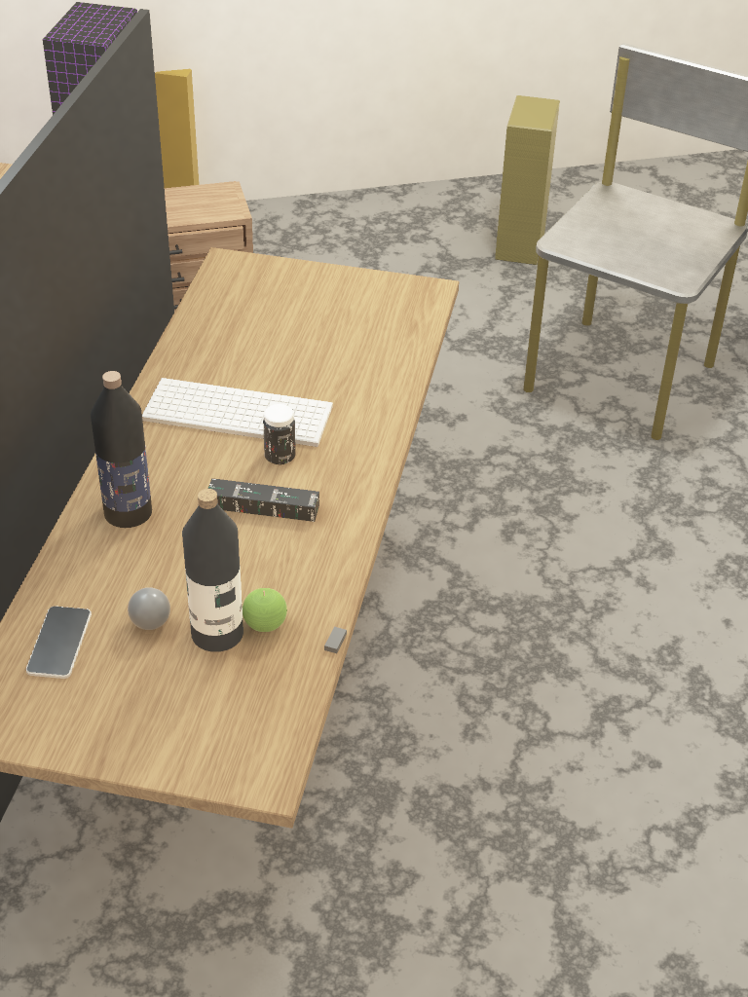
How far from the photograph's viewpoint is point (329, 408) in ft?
9.508

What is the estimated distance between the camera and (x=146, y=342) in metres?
3.344

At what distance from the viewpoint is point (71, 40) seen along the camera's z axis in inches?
146.27

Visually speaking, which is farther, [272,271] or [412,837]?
[272,271]

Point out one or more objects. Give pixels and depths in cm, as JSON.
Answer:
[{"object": "bottle", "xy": [121, 455], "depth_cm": 253.1}, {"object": "keyboard", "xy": [232, 410], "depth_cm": 288.1}]

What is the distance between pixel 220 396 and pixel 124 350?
394 mm

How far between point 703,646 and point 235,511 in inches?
48.20

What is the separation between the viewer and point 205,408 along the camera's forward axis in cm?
288.4

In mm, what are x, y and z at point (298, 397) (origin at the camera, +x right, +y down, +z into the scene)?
(-152, -203, 2921)

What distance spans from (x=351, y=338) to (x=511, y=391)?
99.8 cm

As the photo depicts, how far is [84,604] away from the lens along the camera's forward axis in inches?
98.38

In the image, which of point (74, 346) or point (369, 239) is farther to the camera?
point (369, 239)

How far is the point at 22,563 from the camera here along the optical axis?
2809 mm

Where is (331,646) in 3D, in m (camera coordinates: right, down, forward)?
(-0.071, 0.246, 2.424)

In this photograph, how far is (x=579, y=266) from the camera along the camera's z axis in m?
3.662

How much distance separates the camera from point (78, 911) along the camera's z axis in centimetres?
276.0

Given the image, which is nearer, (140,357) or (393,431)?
(393,431)

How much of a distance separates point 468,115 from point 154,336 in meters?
1.792
